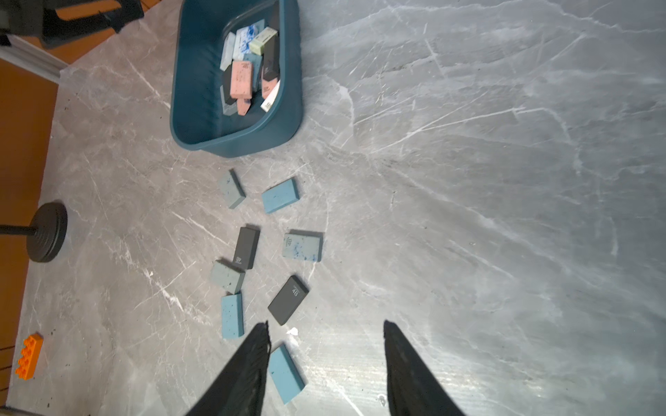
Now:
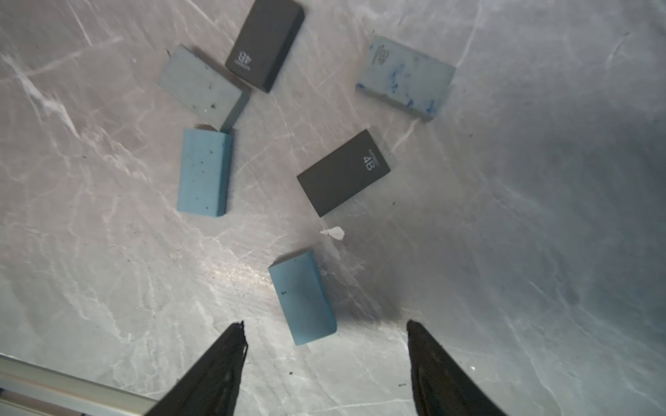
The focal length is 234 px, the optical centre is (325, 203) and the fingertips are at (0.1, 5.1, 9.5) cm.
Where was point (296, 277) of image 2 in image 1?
[276, 362]
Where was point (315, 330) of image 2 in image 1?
[293, 392]
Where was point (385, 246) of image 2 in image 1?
[318, 333]
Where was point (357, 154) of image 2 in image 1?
[289, 289]
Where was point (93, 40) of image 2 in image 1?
[186, 266]
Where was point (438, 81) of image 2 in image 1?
[314, 245]
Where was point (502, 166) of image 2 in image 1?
[360, 273]
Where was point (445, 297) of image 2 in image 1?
[355, 356]
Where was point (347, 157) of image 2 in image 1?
[285, 292]
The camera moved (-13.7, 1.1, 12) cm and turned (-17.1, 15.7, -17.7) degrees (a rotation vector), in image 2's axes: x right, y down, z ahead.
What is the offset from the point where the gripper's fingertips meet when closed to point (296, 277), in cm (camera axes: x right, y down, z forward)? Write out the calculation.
Match in image 1: (276, 362)
Lens distortion: small
Corrected for the turn = (276, 362) rotated by (17.1, -15.7, 17.7) degrees = (179, 257)
Parallax in x = 179 - 296 = -117 px
Pixels from centre = 179 - 325 = -146 px
Depth = (focal length · move right - pixels from centre · move ahead) / parallax = (234 · (-13.7) - (-146) · 12) / (-117) = (-3205.8 - (-1752)) / (-117) = -1453.8 / (-117) = 12.4 cm
Right of the camera ≈ -1.6 cm
Down from the camera ≈ 3.7 cm
Offset = (right, down, depth) - fingertips = (-1.6, 3.7, 12.4) - (0.1, 5.1, 9.5) = (-1.7, -1.4, 2.9) cm
Between the fingers? no
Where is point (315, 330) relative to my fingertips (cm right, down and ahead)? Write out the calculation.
Match in image 1: (293, 392)
Lens distortion: small
Corrected for the turn = (293, 392) rotated by (17.1, -15.7, 17.7) degrees = (191, 284)
Parallax in x = 191 - 315 = -124 px
Pixels from centre = 191 - 325 = -134 px
Depth = (focal length · move right - pixels from centre · move ahead) / parallax = (234 · (-13.7) - (-134) · 12) / (-124) = (-3205.8 - (-1608)) / (-124) = -1597.8 / (-124) = 12.9 cm
Right of the camera ≈ -0.6 cm
Down from the camera ≈ 6.6 cm
Offset = (right, down, depth) - fingertips = (-0.6, 6.6, 12.9) - (0.1, 5.1, 9.5) = (-0.7, 1.5, 3.4) cm
Between the fingers? no
